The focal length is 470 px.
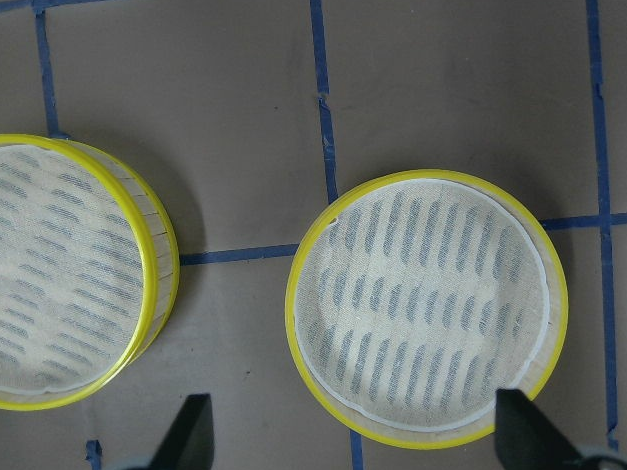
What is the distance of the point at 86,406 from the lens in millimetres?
436

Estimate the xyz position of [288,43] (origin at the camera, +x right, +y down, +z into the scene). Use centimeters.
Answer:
(-2.2, -16.6, 40.4)

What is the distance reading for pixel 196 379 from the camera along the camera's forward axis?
43.1 centimetres

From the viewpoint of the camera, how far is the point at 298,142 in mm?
411

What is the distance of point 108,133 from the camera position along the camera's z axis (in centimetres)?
41.4

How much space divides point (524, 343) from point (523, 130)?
184 mm

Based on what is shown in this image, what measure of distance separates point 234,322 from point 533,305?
26.0cm

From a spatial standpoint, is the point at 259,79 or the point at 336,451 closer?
the point at 259,79

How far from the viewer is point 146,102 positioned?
1.349 ft

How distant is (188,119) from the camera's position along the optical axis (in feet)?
1.35

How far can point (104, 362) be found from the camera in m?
0.40

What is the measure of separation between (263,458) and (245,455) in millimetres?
17

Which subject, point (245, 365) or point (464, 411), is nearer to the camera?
point (464, 411)

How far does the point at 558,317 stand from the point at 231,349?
0.912 feet

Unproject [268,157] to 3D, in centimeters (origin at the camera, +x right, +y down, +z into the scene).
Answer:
(-4.0, -6.9, 41.3)

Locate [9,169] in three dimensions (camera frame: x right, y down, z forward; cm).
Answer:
(-25.5, -5.5, 39.0)

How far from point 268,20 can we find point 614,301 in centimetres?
39.6

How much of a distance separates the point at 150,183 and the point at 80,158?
0.07 meters

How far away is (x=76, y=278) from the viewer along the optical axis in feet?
1.31

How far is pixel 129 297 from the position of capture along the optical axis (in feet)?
1.31

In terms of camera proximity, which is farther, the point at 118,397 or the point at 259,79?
the point at 118,397
